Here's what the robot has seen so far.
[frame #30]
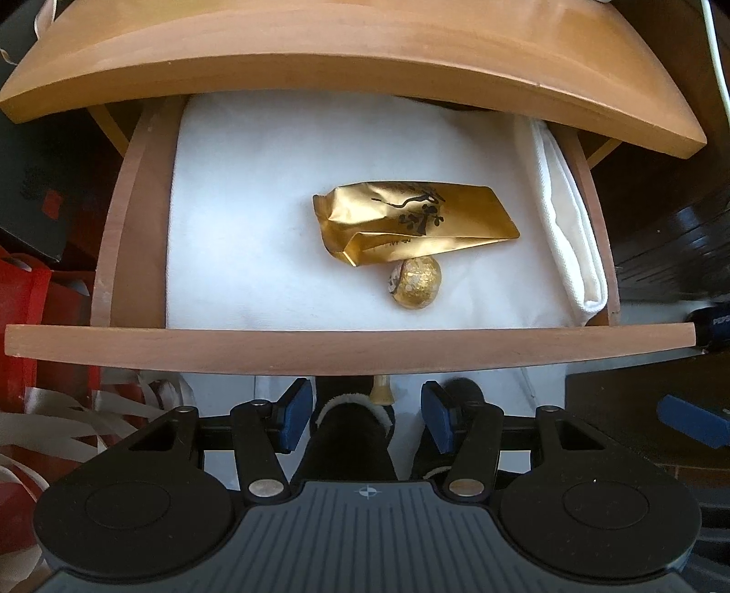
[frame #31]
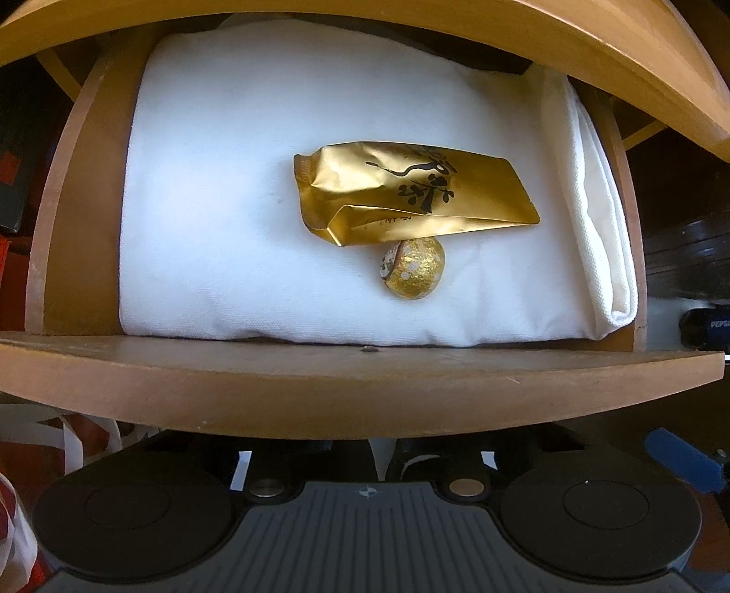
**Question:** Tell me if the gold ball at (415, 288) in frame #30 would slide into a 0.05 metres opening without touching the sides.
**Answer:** Yes.

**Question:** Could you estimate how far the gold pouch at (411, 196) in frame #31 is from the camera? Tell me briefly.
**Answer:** The distance between the lens and the gold pouch at (411, 196) in frame #31 is 0.160 metres.

